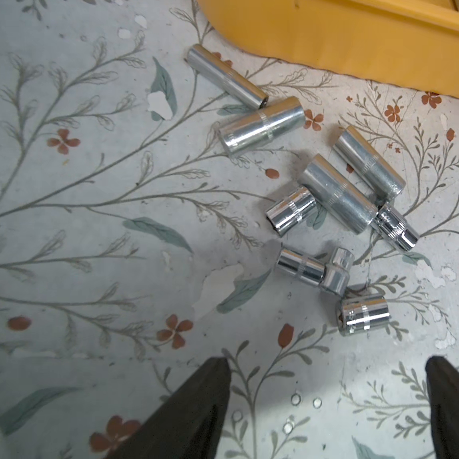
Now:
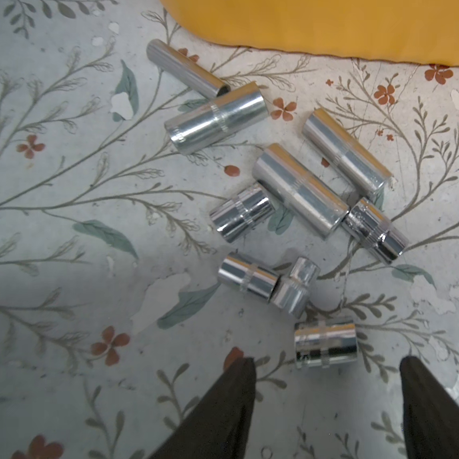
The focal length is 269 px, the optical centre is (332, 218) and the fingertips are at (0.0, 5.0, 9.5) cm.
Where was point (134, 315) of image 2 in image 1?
[194, 303]
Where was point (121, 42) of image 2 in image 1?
[151, 38]
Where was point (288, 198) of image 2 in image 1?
[332, 200]
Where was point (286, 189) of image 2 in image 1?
[333, 194]
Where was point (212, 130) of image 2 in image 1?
[260, 138]
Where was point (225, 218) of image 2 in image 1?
[281, 217]
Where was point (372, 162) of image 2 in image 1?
[393, 173]
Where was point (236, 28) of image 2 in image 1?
[277, 45]
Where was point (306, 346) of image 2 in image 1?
[353, 317]
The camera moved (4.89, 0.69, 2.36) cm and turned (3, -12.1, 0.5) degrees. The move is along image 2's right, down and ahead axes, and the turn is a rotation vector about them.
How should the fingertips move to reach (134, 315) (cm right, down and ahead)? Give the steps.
Match in image 1: (194, 303)
Lens distortion: small
Without the rotation = (194, 303) rotated by (-3, 12.1, -0.5) degrees = (259, 312)
Shift in x = 259 - 134 = 125 px
Pixels from centre = 259 - 332 = -73 px
Depth = (focal length * move right - pixels from centre * move ahead) / shift = (269 * 4.89 - (-73) * 2.36) / 125 = (1315.41 - (-172.28)) / 125 = 1487.69 / 125 = 11.9 cm
Right of the camera ≈ -8.8 cm
Down from the camera ≈ 4.0 cm
Offset = (right, down, depth) - fingertips = (-8.8, 4.0, 11.9) - (0.0, 5.0, 9.5) = (-8.8, -1.0, 2.4) cm
Between the fingers? no
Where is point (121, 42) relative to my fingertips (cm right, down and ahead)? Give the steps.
Match in image 1: (151, 38)
Lens distortion: small
Without the rotation = (151, 38) rotated by (-3, 12.1, -0.5) degrees = (227, 76)
Shift in x = 227 - 121 = 106 px
Pixels from centre = 227 - 332 = -105 px
Depth = (focal length * move right - pixels from centre * move ahead) / shift = (269 * 4.89 - (-105) * 2.36) / 106 = (1315.41 - (-247.8)) / 106 = 1563.21 / 106 = 14.7 cm
Right of the camera ≈ -11.5 cm
Down from the camera ≈ -9.0 cm
Offset = (right, down, depth) - fingertips = (-11.5, -9.0, 14.7) - (0.0, 5.0, 9.5) = (-11.5, -14.0, 5.2) cm
Between the fingers? no
